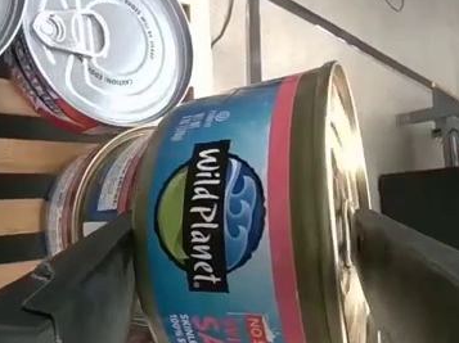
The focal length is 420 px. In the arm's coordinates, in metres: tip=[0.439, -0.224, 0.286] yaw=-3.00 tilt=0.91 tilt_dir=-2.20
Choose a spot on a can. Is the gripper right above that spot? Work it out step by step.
Can: pixel (252, 183)
Spot straight below the gripper: (102, 242)
Error right in the picture ≈ -0.017 m, ignoring height (the point only appears right of the landing spot because of the viewpoint)
Error up in the picture ≈ 0.008 m
Picture right, in the arm's axes = (cos(yaw), sin(yaw)) = (cos(-3.00), sin(-3.00)) = (-0.990, -0.141)
Picture up, in the arm's axes = (-sin(yaw), cos(yaw)) = (0.141, -0.990)
Move = error right × picture right + error up × picture up = -0.017 × (-0.990, -0.141) + 0.008 × (0.141, -0.990) = (0.018, -0.006) m
Goal = tip + move = (0.439, -0.224) + (0.018, -0.006) = (0.457, -0.230) m
Distance to move = √(0.018² + (-0.006)²) = 0.019 m
Lined up (within 0.02 m)? 0.019 < 0.02, so yes
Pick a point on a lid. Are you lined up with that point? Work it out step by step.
Lid: pixel (107, 35)
Spot straight below the gripper: (102, 242)
Error right in the picture ≈ -0.006 m
Error up in the picture ≈ 0.090 m
Picture right, in the arm's axes = (cos(yaw), sin(yaw)) = (cos(-3.00), sin(-3.00)) = (-0.990, -0.141)
Picture up, in the arm's axes = (-sin(yaw), cos(yaw)) = (0.141, -0.990)
Move = error right × picture right + error up × picture up = -0.006 × (-0.990, -0.141) + 0.090 × (0.141, -0.990) = (0.019, -0.088) m
Goal = tip + move = (0.439, -0.224) + (0.019, -0.088) = (0.458, -0.312) m
Distance to move = √(0.019² + (-0.088)²) = 0.090 m
Lined up (within 0.02 m)? 0.090 ≥ 0.02, so no
